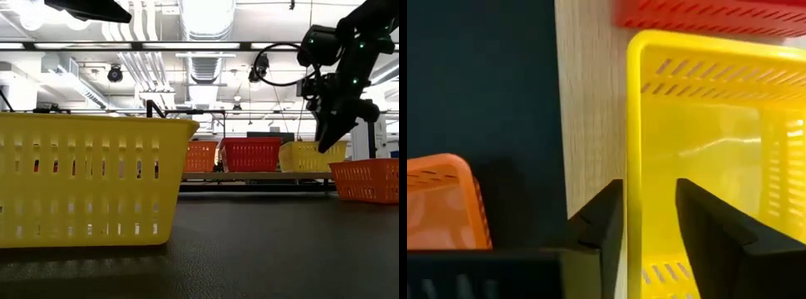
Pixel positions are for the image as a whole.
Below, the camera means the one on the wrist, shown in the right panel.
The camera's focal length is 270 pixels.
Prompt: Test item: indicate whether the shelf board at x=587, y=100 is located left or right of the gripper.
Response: From what I can see, left.

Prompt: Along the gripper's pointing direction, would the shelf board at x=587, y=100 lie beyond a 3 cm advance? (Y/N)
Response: Y

